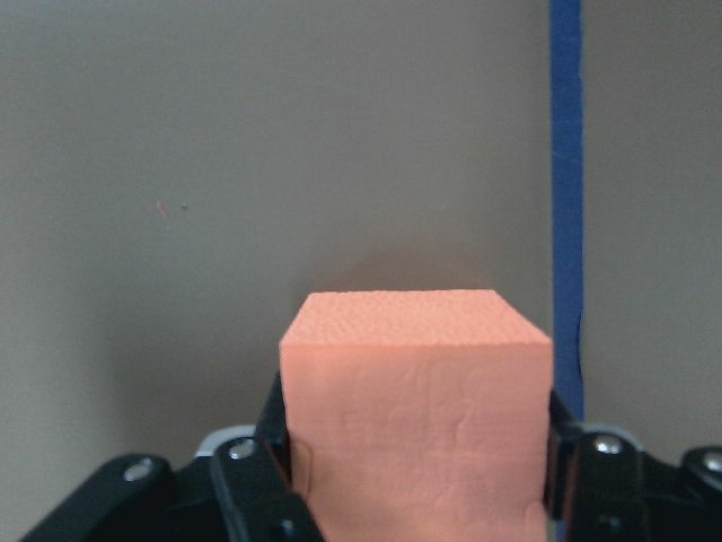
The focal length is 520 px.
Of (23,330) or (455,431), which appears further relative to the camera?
(23,330)

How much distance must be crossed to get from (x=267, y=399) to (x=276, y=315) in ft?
0.160

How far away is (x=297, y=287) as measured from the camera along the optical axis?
182 mm

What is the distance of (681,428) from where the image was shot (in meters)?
0.188

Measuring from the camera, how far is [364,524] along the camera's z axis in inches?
4.90

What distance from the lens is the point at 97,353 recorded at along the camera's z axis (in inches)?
7.00

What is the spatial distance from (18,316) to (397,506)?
141 mm

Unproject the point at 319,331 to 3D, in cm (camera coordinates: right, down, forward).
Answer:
(-1.1, 1.5, 12.9)

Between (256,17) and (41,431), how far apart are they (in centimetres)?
15.9

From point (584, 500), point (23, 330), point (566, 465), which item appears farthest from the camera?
point (23, 330)

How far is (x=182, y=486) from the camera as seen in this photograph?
0.354ft

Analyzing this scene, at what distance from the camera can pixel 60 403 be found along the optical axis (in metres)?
0.179

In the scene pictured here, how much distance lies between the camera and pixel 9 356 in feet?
0.579

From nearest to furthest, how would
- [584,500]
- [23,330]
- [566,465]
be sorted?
1. [584,500]
2. [566,465]
3. [23,330]

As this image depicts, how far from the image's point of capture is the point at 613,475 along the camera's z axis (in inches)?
3.76

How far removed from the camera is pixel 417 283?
0.604 feet

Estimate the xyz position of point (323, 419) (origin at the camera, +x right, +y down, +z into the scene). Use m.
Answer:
(-0.010, 0.035, 0.121)

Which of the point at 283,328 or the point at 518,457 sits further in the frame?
the point at 283,328

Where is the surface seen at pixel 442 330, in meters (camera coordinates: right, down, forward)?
(0.019, 0.015, 0.129)

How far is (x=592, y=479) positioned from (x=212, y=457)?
0.075 meters

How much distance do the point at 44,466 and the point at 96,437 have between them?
0.021 m

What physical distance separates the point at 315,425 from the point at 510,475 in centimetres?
4.7

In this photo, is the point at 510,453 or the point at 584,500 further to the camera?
the point at 510,453
